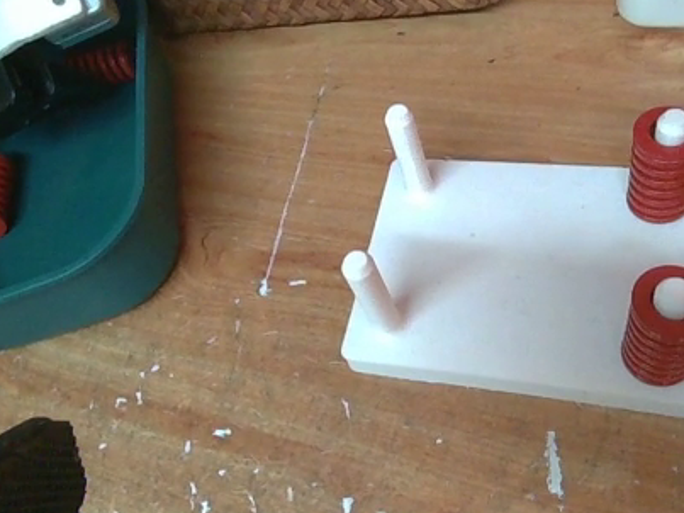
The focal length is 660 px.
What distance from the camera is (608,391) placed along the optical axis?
27.2 cm

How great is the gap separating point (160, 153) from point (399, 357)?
179mm

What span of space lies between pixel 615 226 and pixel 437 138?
121 mm

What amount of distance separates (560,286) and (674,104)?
0.457 ft

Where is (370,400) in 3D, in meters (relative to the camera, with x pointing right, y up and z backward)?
(0.014, -0.067, -0.315)

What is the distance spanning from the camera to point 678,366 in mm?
246

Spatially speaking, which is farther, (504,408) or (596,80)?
(596,80)

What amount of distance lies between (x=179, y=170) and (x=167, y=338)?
11.9 cm

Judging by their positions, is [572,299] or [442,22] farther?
[442,22]

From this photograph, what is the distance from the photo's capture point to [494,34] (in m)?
0.416

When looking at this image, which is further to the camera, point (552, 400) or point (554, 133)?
point (554, 133)

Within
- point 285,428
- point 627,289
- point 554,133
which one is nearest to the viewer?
point 627,289

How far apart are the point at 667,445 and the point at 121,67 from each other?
1.321 ft

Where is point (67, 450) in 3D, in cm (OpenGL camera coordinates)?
(-3.9, -2.8, -9.8)

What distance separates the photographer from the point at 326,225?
37.5 cm

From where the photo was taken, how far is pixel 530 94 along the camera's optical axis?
0.383 meters

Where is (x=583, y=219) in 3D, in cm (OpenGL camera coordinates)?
(11.8, 1.8, -31.4)

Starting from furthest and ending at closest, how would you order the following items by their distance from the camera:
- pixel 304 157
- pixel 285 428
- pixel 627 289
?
pixel 304 157
pixel 285 428
pixel 627 289

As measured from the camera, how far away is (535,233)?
1.044 ft

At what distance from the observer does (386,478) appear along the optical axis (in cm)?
29.5

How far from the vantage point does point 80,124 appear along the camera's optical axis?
475 mm

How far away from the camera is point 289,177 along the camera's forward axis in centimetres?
40.0

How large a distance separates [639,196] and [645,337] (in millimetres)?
85
